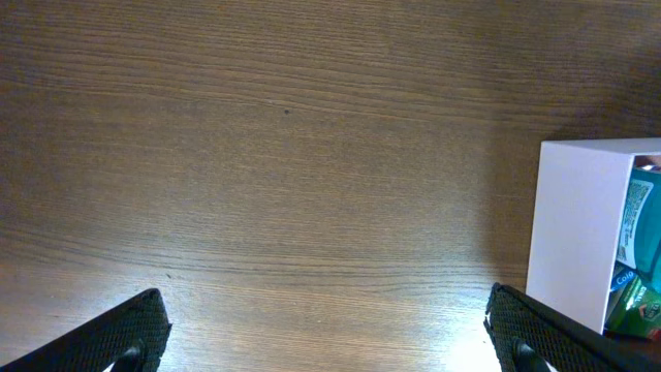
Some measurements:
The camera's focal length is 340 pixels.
* **lateral correction for the green soap bar at pixel (634, 314):** 0.272 m right.
* **fingers-to-green soap bar at pixel (634, 314) vertical offset, gripper frame:** 0.162 m down.
